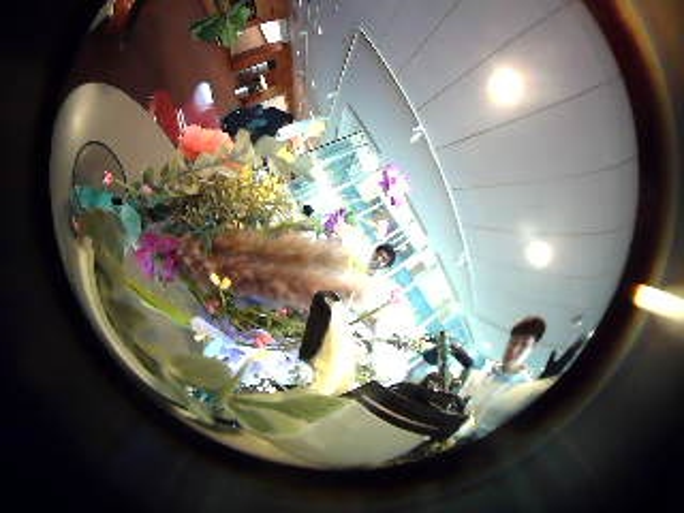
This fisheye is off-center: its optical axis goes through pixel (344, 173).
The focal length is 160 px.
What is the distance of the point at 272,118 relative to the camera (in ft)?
7.58
